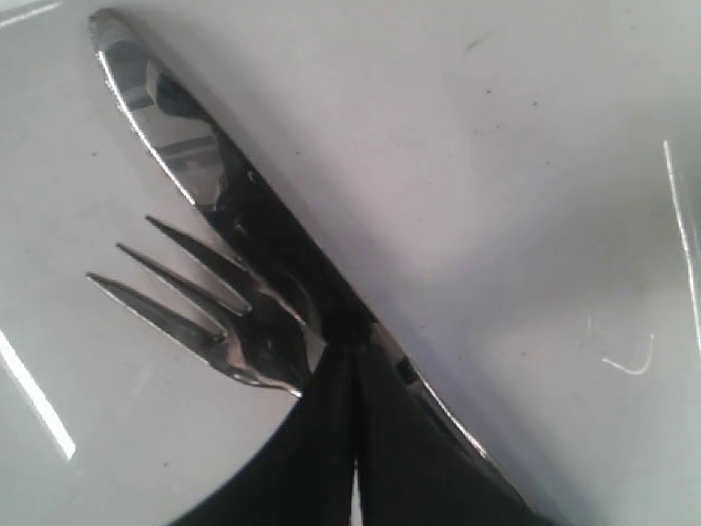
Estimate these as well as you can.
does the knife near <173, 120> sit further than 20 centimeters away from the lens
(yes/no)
No.

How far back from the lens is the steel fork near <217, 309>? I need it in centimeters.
12.5 centimeters.

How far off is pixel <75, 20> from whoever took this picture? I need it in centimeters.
10.9 centimeters.

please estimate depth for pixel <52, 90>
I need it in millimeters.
111 millimeters.

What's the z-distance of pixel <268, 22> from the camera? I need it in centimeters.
11.7 centimeters.

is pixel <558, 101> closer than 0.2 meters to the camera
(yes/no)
Yes.

